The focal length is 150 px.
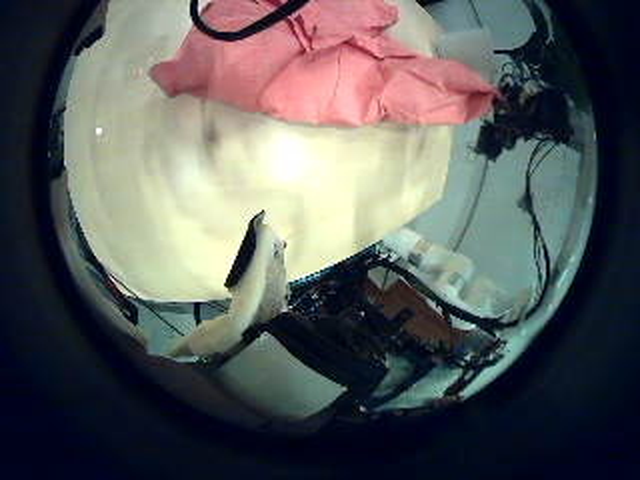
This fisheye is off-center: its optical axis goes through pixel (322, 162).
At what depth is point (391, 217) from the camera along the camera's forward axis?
39.1 centimetres

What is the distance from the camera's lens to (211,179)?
0.17 metres

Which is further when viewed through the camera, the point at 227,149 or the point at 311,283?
the point at 311,283

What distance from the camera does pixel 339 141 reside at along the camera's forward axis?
25.0 centimetres

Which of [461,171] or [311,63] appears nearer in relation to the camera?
[311,63]

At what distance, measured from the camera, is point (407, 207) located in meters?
0.43

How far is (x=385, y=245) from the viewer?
1.520 ft

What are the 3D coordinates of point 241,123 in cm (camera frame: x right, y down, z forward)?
(-10.3, -4.9, 17.4)

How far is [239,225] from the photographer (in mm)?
199

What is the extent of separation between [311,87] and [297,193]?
0.16m

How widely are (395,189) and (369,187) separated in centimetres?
10.3

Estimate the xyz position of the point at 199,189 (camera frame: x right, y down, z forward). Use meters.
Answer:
(-0.162, 0.036, 0.162)

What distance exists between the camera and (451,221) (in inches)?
35.23

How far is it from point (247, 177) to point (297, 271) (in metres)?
0.23

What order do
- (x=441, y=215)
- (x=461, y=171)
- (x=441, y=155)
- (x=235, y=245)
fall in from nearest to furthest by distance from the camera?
1. (x=235, y=245)
2. (x=441, y=155)
3. (x=461, y=171)
4. (x=441, y=215)

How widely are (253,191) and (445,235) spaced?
1438mm

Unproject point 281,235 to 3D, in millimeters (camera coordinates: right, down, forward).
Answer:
(-70, 124, 237)

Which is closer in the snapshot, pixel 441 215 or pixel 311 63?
pixel 311 63

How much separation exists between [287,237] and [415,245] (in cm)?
38.8

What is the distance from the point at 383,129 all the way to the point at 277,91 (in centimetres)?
22.1

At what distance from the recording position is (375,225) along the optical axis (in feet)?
1.18

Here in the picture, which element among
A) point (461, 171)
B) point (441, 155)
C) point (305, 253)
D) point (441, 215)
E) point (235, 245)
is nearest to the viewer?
point (235, 245)

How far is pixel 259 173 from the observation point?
19.9cm
